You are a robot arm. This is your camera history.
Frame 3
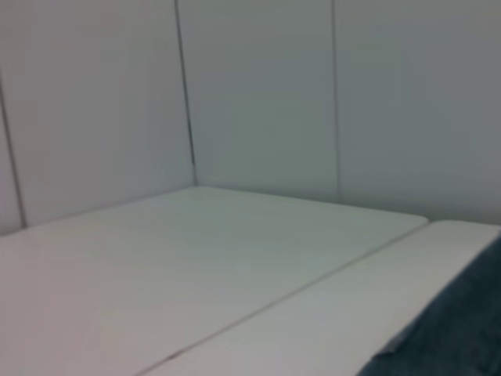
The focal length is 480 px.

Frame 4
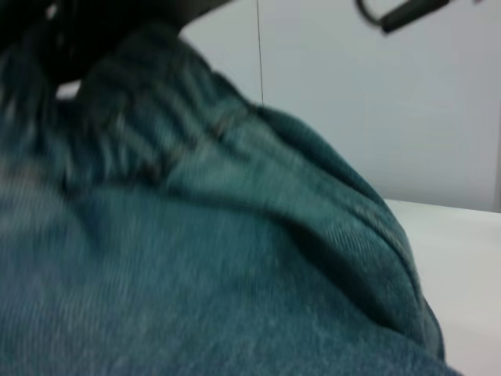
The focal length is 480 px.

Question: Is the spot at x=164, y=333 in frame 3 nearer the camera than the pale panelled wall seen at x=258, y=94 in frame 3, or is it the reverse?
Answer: spot at x=164, y=333 in frame 3

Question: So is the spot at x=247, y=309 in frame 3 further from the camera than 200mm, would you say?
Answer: Yes

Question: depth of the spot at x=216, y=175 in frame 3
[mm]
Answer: 1062

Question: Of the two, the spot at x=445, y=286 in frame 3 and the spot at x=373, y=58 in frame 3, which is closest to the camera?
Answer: spot at x=445, y=286 in frame 3

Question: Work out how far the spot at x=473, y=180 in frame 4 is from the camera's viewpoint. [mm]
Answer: 652

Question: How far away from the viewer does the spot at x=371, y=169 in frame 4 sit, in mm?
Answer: 732

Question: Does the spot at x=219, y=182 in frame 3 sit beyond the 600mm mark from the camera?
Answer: Yes

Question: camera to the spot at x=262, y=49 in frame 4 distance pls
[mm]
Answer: 799

